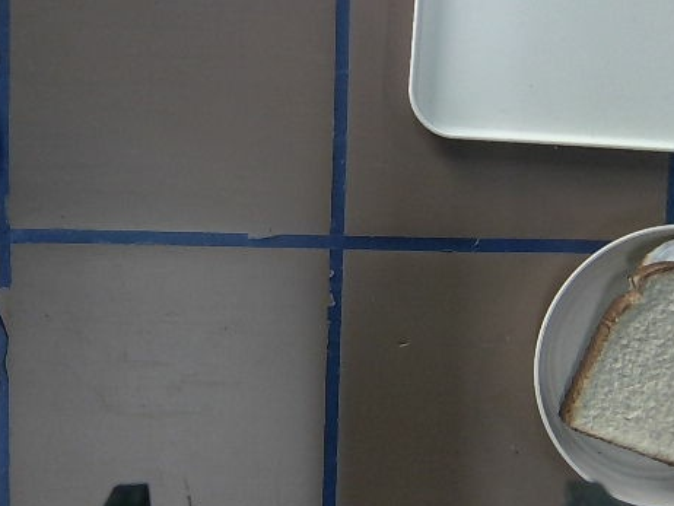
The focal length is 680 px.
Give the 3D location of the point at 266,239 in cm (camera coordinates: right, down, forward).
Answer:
(-5.1, -0.9, 48.6)

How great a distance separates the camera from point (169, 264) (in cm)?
48.4

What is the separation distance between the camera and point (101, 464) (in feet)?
1.602

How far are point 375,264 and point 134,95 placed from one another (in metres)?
0.211

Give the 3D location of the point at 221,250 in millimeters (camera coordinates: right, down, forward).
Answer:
(-84, -2, 485)

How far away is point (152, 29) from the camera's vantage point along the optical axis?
47.5 centimetres

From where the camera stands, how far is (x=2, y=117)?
1.552 ft

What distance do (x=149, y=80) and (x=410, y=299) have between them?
9.62 inches

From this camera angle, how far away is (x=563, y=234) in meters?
0.498

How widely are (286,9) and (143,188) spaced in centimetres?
16.3

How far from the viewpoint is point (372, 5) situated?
0.482 m

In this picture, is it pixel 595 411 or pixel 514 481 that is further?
pixel 514 481

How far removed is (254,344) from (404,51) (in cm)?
23.6

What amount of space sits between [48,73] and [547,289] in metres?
0.391

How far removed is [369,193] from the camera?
1.602 ft

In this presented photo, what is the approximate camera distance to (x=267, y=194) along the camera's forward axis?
1.591 feet

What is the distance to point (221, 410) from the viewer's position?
490 millimetres

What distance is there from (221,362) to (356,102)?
21.1 cm

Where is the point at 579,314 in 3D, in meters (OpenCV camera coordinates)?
(0.174, 0.044, 0.495)
